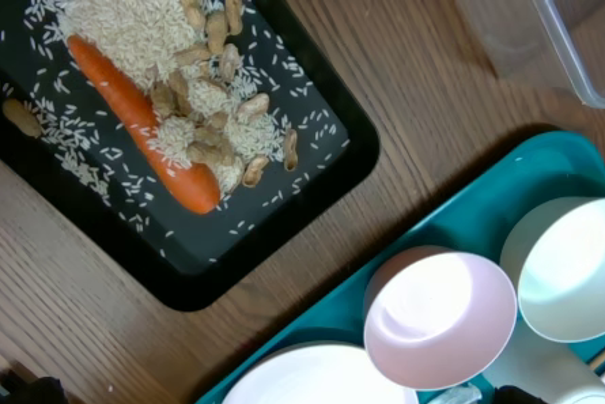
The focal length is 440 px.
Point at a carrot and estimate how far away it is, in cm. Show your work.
Pixel: (191, 184)
Opposite edges: (68, 43), (214, 207)
Span in the image = √((214 − 68)² + (207 − 43)²) = 220 px
Actual span ≈ 13.3 cm
Distance = focal length × actual span ÷ span in the image = 440 × 13.3 ÷ 220 = 26.6 cm
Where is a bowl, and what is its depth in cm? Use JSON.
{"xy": [583, 253], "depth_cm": 37.0}
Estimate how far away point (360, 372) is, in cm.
39.3
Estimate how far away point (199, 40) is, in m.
0.279
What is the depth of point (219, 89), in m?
0.289
